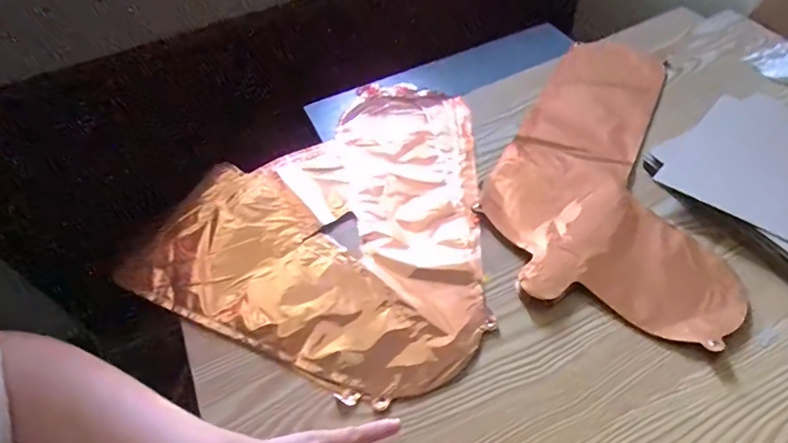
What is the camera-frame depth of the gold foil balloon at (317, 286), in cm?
51.8
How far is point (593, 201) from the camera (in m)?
0.515
